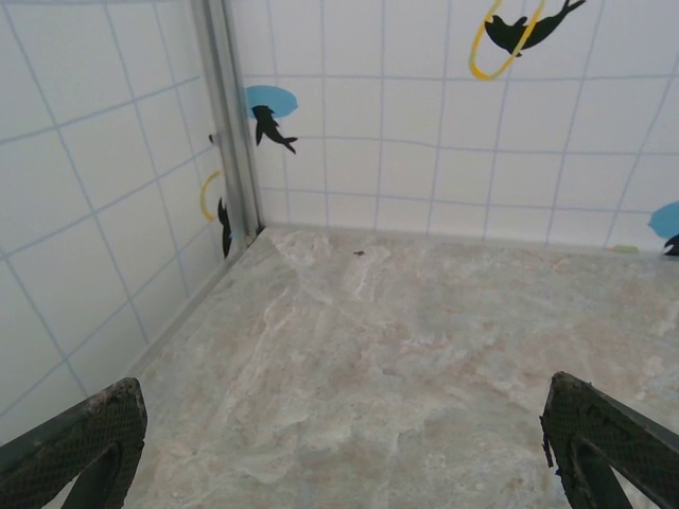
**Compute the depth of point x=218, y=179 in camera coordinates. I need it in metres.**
Approximately 0.567 metres.

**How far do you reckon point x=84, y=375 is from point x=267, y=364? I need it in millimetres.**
About 172 millimetres, straight-line.

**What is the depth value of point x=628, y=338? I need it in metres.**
It's about 0.370 metres away.

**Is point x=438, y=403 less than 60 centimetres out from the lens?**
Yes

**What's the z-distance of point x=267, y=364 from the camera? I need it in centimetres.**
The camera is 37.1 centimetres from point x=267, y=364.

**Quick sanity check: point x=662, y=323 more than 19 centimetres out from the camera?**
Yes

